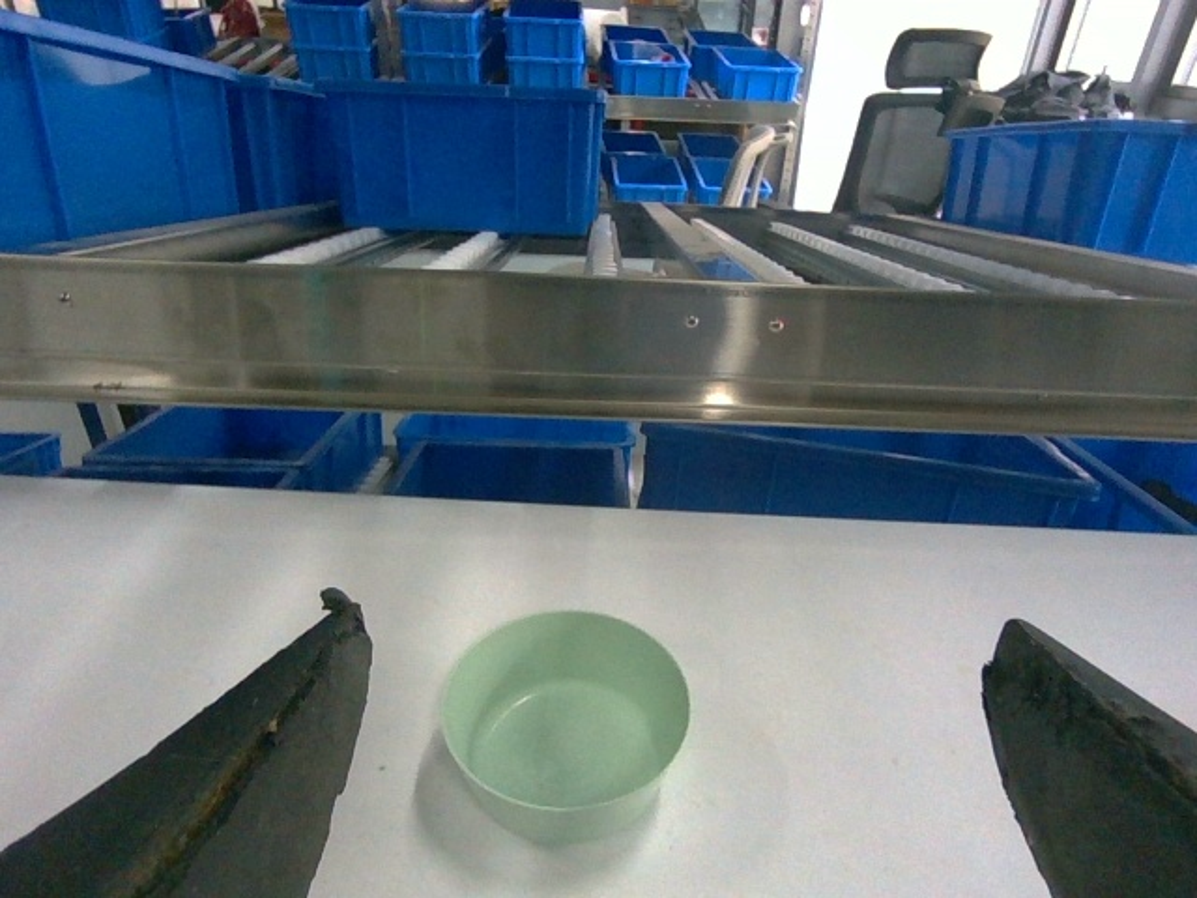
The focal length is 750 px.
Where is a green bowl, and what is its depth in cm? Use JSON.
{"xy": [567, 706], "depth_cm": 41.0}
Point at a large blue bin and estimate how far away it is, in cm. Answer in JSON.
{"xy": [962, 477], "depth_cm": 80.6}
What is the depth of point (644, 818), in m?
0.355
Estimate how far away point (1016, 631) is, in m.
0.095
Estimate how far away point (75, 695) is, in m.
0.408
